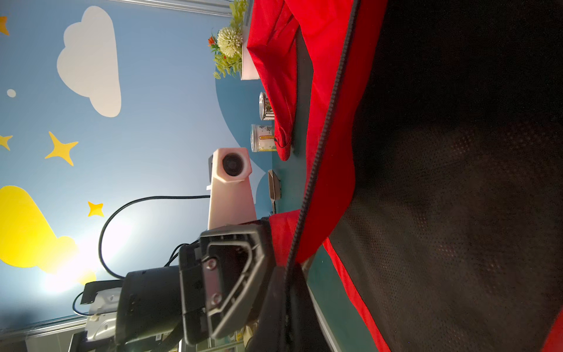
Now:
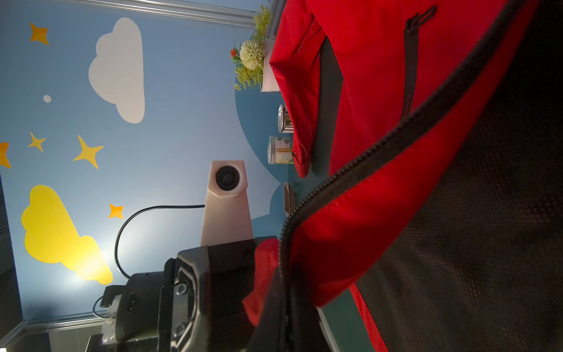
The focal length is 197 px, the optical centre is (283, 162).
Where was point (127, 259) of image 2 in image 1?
[113, 258]
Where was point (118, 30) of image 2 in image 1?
[87, 19]
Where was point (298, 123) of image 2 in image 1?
[277, 107]
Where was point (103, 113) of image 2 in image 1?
[75, 107]
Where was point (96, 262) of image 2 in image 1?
[78, 263]
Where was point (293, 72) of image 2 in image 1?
[270, 57]
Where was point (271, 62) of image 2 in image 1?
[248, 47]
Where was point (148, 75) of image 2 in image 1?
[123, 67]
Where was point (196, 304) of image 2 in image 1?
moved
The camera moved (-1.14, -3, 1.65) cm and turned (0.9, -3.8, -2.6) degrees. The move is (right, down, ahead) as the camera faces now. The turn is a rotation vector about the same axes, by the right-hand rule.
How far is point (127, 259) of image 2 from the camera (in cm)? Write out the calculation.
Match in image 1: (113, 258)
Lens distortion: small
With the camera's turn undone = (113, 258) rotated by (-0.9, 3.8, 2.6) degrees = (130, 249)
Shift in y = 249 − 259 = -10 px
Pixels from centre = 249 − 162 = 87 px
Depth = (focal length × move down − pixels from centre × move ahead) ÷ shift = (197 × (-3) − 87 × 1.65) ÷ (-10) = (-591 − 143.55) ÷ (-10) = -734.55 ÷ (-10) = 73.5 cm
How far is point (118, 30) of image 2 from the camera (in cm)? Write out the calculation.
Match in image 1: (87, 19)
Lens distortion: small, but non-square pixels can throw off triangulation
Depth ≈ 63.8 cm
